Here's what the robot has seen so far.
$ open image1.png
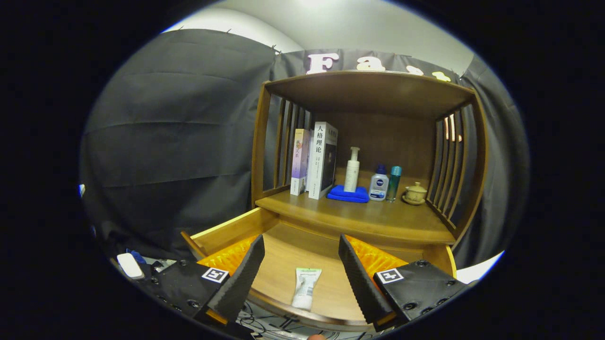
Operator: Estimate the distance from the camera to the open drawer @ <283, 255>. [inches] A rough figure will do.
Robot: 13
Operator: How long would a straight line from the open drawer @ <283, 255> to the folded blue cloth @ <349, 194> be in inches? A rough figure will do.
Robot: 11
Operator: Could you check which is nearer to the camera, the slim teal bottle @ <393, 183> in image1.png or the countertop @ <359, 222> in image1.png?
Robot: countertop
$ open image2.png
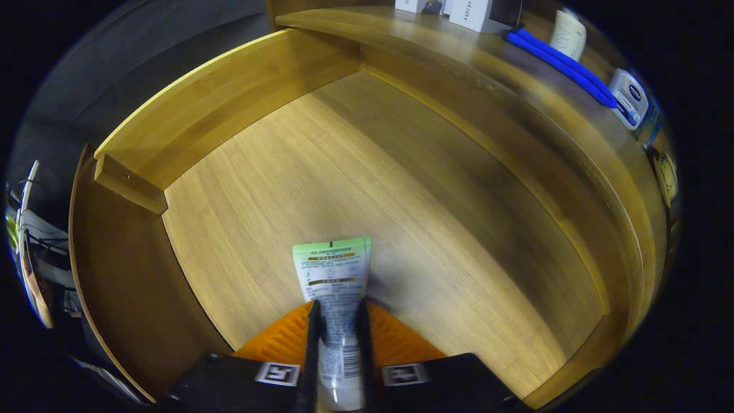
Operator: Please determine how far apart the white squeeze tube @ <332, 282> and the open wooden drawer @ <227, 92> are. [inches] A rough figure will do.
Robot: 8
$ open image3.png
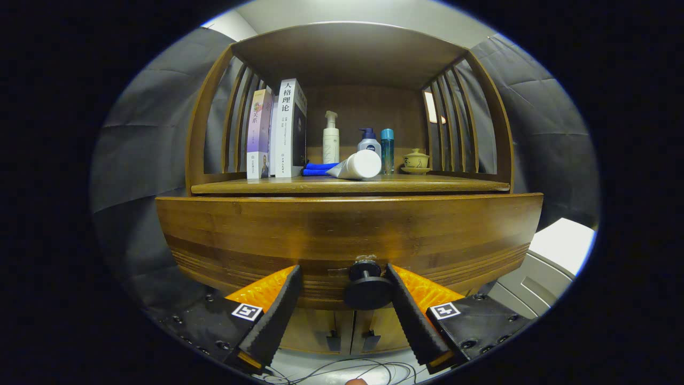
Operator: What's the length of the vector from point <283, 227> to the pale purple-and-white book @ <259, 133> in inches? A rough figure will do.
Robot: 11
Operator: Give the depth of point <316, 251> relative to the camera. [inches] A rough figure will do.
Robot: 6
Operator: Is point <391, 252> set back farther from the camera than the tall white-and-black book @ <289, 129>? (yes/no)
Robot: No
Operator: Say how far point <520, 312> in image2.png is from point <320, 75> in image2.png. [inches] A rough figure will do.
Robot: 12
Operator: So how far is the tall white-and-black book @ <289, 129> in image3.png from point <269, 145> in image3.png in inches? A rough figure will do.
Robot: 3
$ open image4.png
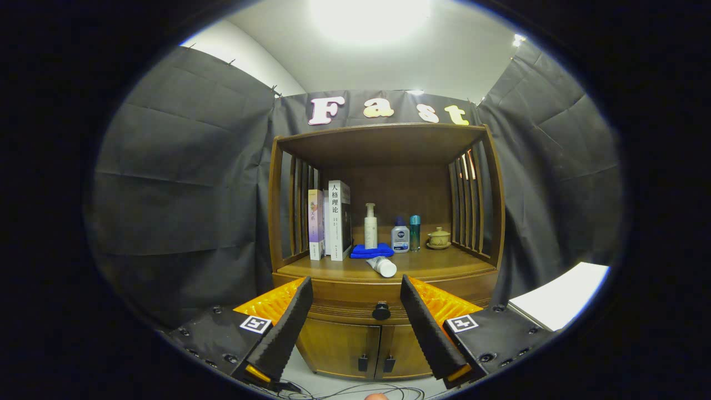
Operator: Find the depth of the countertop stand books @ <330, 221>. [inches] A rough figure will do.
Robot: 20
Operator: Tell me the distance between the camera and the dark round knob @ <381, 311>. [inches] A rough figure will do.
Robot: 12
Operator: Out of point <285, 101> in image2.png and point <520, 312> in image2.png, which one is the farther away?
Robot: point <285, 101> in image2.png
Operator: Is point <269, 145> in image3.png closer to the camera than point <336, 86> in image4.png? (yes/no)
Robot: Yes
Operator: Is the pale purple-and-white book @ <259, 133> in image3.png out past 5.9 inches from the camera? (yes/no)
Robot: Yes
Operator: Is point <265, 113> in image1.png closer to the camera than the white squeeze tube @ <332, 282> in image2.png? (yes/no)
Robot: No
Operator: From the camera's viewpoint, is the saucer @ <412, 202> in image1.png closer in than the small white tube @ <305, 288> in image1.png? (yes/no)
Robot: No
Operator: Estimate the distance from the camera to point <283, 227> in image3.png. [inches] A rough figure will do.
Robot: 5
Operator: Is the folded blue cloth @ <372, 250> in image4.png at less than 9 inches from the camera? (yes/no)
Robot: No
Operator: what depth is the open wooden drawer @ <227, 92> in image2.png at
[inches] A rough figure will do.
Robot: 6
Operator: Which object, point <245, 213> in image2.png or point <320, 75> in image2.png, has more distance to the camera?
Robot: point <320, 75> in image2.png
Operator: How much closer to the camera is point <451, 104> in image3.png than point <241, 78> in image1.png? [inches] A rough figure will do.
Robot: 17
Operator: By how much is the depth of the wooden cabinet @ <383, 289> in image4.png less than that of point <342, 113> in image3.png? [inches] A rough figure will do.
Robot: 7
